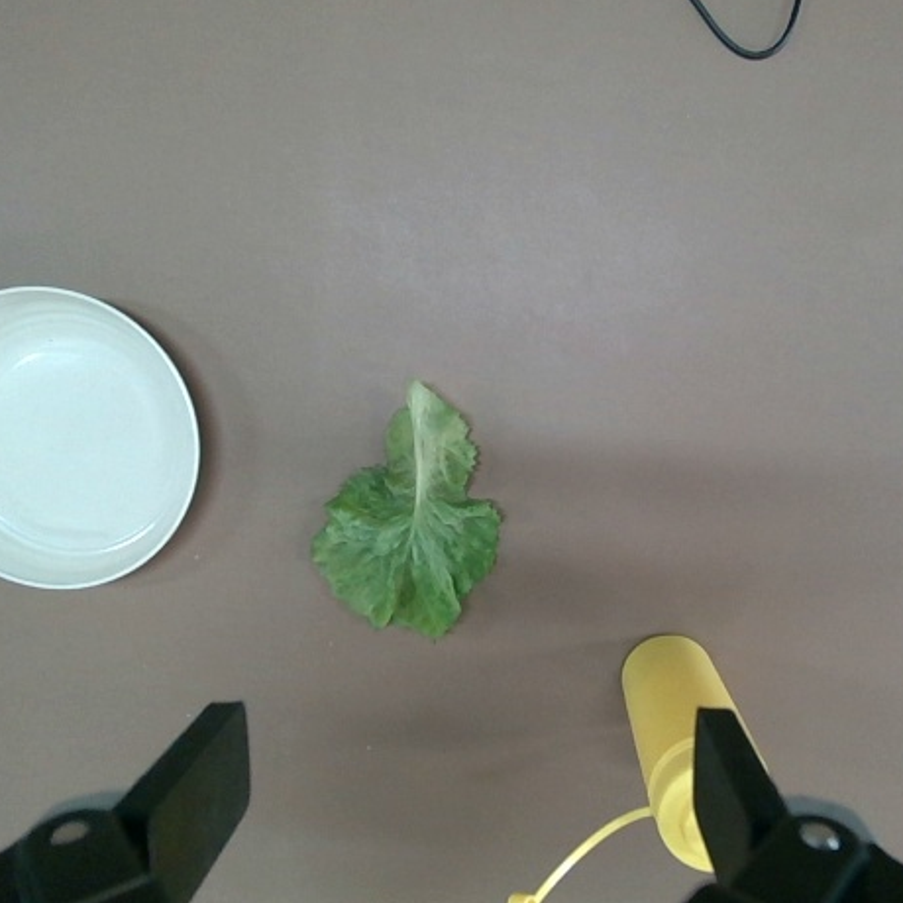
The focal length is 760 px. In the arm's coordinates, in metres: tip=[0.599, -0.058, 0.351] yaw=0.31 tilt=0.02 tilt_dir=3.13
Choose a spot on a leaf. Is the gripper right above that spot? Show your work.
Leaf: at (403, 546)
Spot straight below the gripper: (517, 481)
Offset right in the picture ≈ -0.076 m
Offset up in the picture ≈ -0.041 m
Picture right, in the arm's axes = (cos(yaw), sin(yaw)) = (cos(0.31), sin(0.31)) = (0.952, 0.305)
Picture up, in the arm's axes = (-sin(yaw), cos(yaw)) = (-0.305, 0.952)
Move = offset right × picture right + offset up × picture up = -0.076 × (0.952, 0.305) + (-0.041) × (-0.305, 0.952) = (-0.060, -0.062) m
Goal = tip + move = (0.599, -0.058) + (-0.060, -0.062) = (0.539, -0.120) m
Distance to move = √((-0.060)² + (-0.062)²) = 0.086 m
Lined up (within 0.02 m)? 0.086 ≥ 0.02, so no
